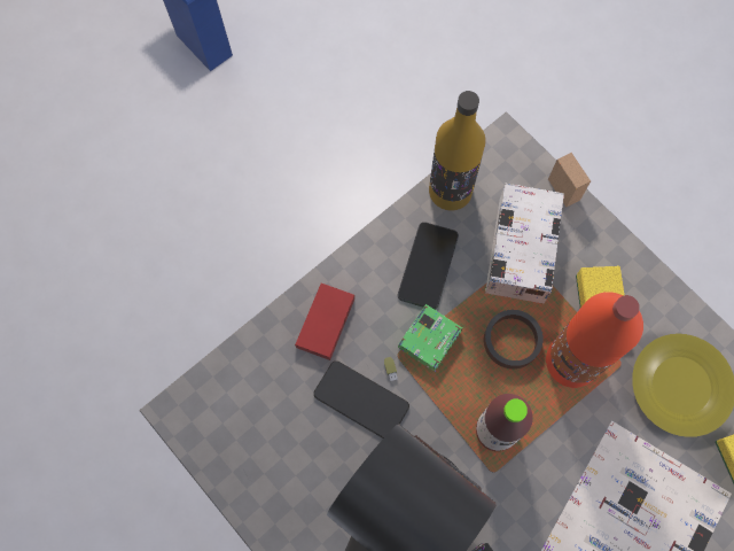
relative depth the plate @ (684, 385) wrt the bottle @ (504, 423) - 0.6 feet.
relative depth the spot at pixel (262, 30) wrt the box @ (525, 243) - 3.5 feet.
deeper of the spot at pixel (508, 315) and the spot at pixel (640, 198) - The spot at pixel (640, 198).
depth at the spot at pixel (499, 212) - 4.5 feet.
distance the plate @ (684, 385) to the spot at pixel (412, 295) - 1.5 feet.
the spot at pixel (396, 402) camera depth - 4.3 feet.
